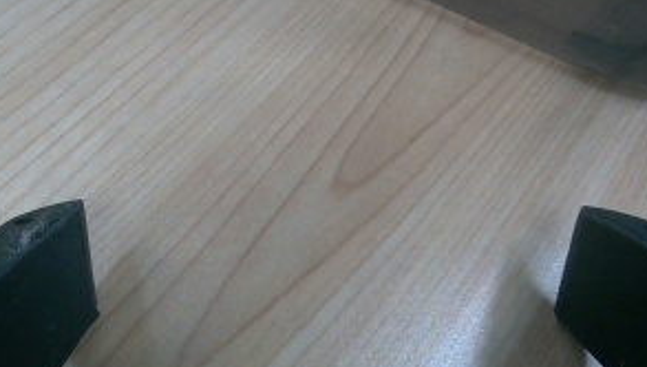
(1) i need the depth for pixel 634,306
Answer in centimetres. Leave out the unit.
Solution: 7.5
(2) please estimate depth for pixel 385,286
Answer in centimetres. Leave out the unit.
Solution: 9.9
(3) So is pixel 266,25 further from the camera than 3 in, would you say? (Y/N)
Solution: Y.
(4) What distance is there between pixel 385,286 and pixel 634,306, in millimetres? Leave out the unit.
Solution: 42
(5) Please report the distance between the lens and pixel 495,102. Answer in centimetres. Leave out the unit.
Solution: 12.3
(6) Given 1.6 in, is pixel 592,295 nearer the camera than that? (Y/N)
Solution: N.
